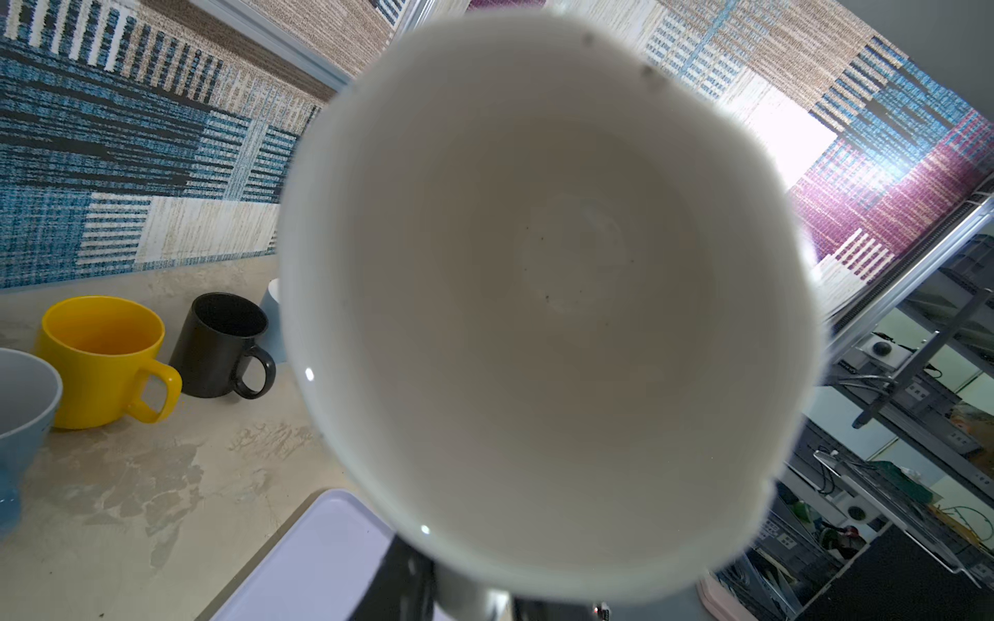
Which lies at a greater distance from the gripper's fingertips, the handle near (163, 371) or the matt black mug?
the matt black mug
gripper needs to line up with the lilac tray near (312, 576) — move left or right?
left
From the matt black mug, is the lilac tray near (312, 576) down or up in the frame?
down
